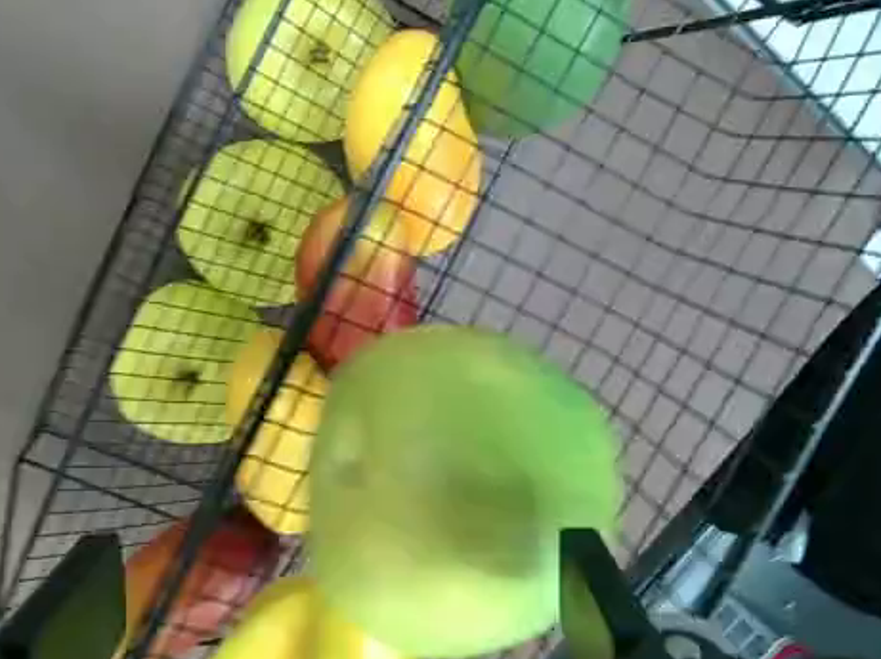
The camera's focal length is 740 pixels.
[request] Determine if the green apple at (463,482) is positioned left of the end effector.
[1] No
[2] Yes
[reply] 1
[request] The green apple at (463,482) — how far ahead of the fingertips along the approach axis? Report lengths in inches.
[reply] 0.4 inches.
